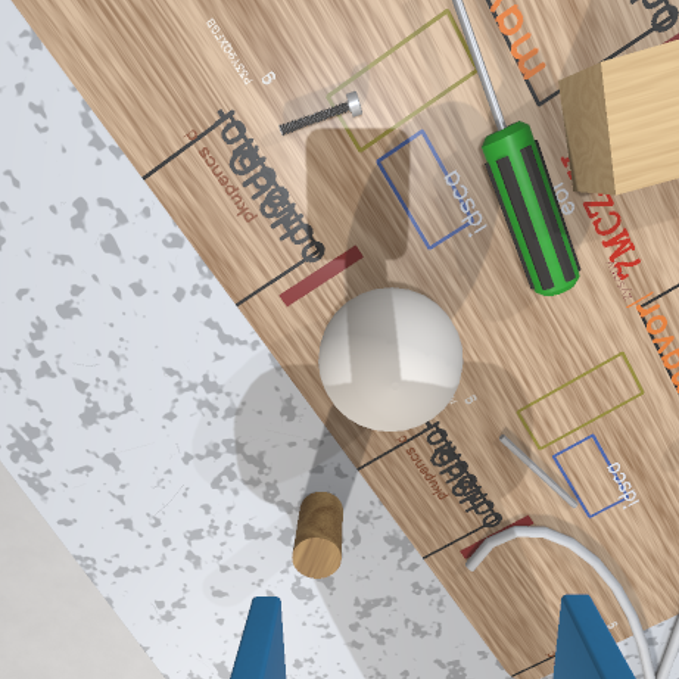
From the camera's viewpoint, is the screwdriver at (523, 184) closer in than the block at (672, 109)? Return a boolean. -> false
Looking at this photo, what's the depth of the ball at (391, 360)? -> Maybe 21.1 cm.
Based on this photo, what's the distance between the block at (672, 109) and the ball at (391, 360)? -> 13.7 cm
